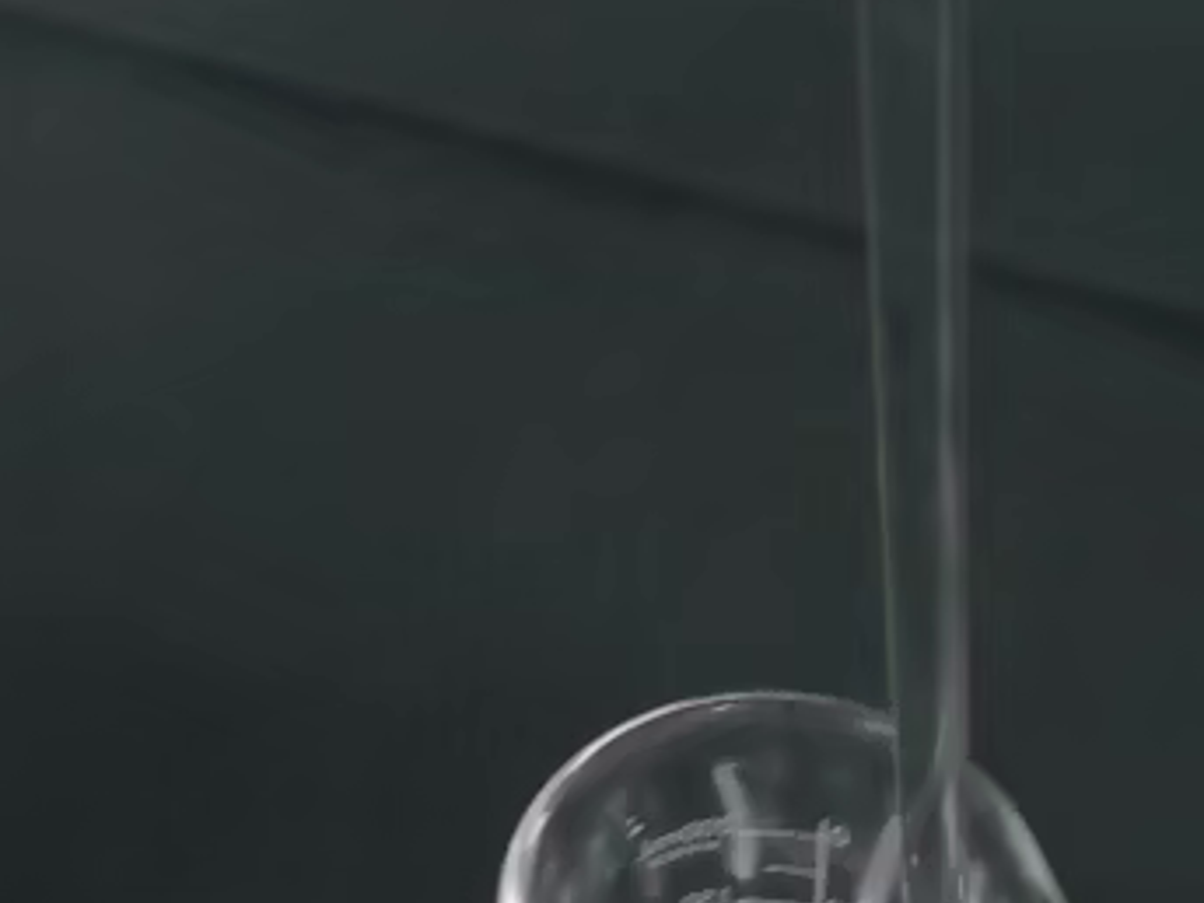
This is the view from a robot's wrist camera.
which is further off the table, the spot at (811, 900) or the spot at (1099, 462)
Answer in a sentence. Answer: The one that's higher is the spot at (811, 900).
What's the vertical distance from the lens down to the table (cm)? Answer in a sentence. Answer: The lens's height over the table is 31.3 cm.
